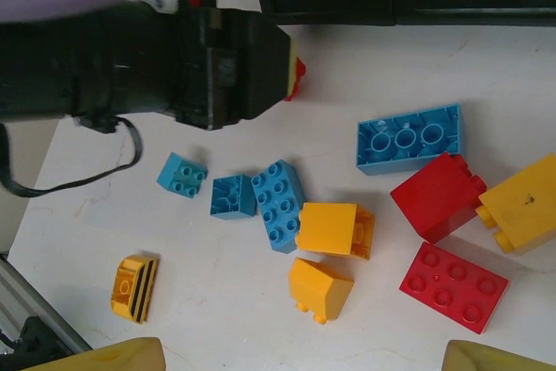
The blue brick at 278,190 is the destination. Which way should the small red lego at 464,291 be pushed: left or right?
Left.
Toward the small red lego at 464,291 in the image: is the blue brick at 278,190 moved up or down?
Down.
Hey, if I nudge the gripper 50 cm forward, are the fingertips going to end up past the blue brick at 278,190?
Yes.
